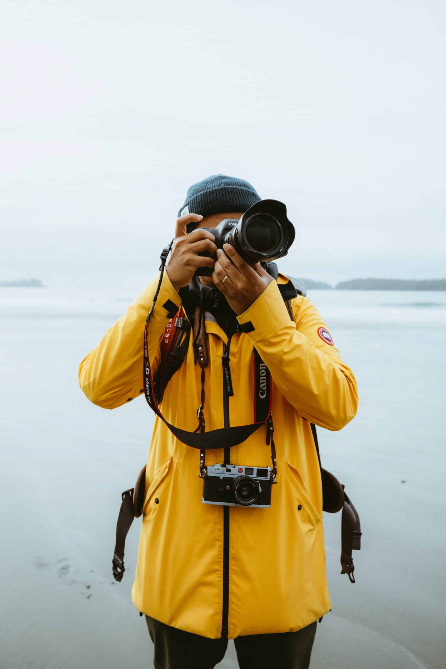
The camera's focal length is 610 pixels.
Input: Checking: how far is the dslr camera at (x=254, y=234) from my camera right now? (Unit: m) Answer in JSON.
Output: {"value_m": 1.2}
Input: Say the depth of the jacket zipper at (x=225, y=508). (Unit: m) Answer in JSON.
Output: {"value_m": 1.2}
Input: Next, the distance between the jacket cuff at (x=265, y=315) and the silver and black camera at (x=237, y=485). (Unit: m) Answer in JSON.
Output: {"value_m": 0.3}
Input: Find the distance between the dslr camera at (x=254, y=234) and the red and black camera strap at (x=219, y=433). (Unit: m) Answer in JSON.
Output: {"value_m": 0.4}
